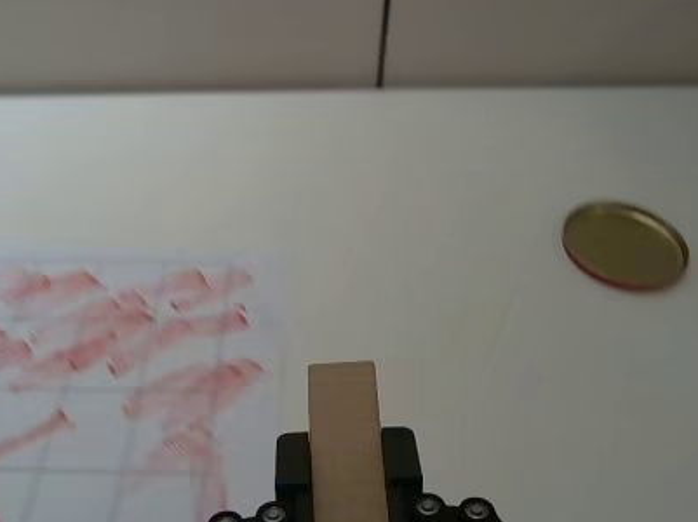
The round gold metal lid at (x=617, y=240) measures 6.5 centimetres across.
